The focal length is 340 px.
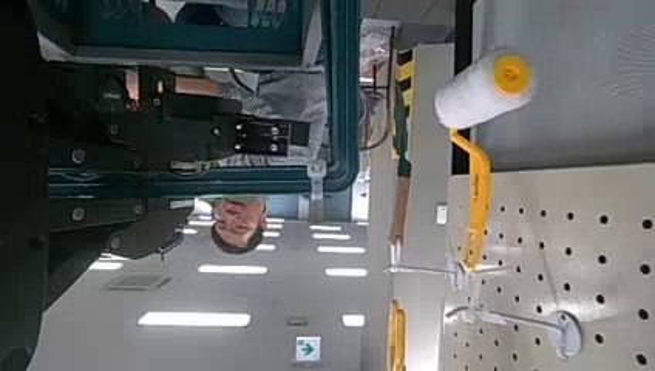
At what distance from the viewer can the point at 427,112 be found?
2.170 metres

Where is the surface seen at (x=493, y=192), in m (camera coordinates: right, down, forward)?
(0.184, 0.003, 0.375)

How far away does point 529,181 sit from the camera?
1.054 feet

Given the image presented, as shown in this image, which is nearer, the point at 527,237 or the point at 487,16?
the point at 527,237

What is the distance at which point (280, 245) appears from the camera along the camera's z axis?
5043mm

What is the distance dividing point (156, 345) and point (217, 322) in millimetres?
657

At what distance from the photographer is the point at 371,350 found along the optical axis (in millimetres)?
2729

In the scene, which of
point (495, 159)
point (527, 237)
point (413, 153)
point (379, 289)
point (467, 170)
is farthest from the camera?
point (379, 289)

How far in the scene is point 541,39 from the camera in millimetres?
356

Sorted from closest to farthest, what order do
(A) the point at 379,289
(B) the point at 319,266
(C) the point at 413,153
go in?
(C) the point at 413,153, (A) the point at 379,289, (B) the point at 319,266

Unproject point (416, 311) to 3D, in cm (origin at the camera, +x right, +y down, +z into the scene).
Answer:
(56.5, 79.7, 218.0)

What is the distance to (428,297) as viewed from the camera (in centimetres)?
217.1

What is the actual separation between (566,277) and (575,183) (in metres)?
0.078

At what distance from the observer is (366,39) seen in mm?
2306

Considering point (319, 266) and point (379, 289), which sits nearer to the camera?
point (379, 289)

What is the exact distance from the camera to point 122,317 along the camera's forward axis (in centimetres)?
401.8

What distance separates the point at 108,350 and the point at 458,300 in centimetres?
440.4

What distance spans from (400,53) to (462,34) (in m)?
1.964

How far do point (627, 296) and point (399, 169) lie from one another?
0.848 ft

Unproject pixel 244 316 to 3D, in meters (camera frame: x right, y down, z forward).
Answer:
(-0.989, 1.482, 3.903)

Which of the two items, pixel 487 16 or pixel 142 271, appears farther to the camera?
pixel 142 271

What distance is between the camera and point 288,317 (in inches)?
151.20

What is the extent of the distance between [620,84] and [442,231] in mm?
2068
